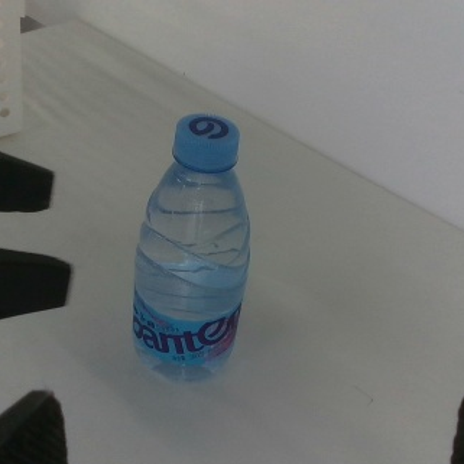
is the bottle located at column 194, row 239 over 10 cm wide no
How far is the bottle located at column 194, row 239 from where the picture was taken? 33.2 cm
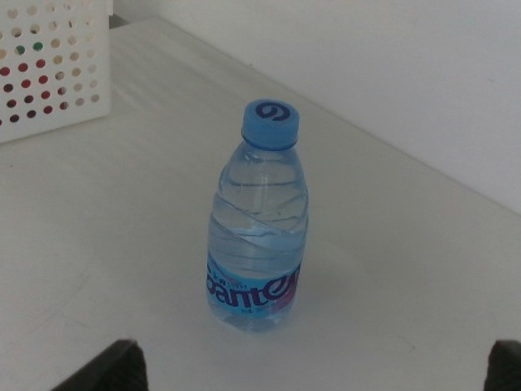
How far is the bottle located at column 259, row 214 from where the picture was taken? 33.4 cm
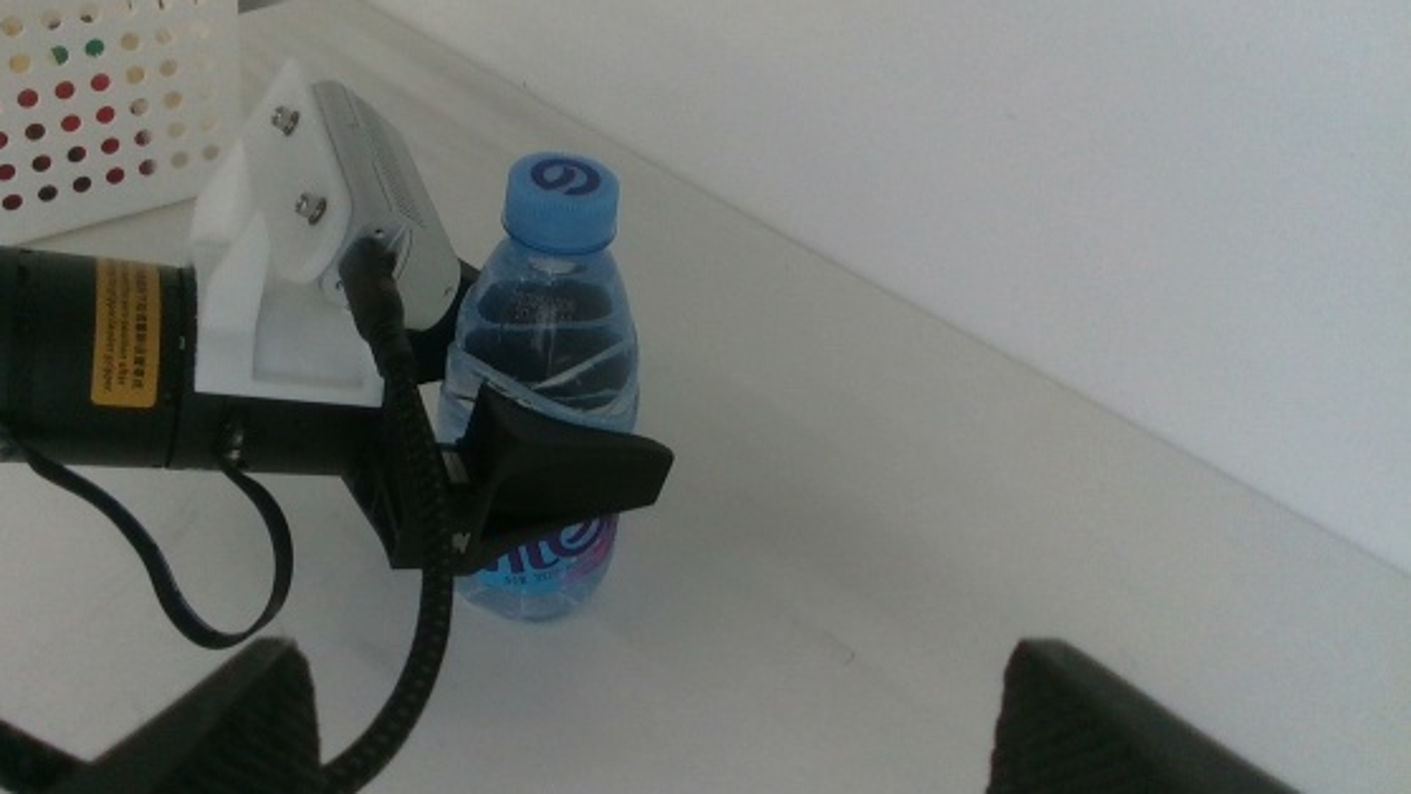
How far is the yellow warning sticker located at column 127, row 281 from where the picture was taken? 28.9 cm
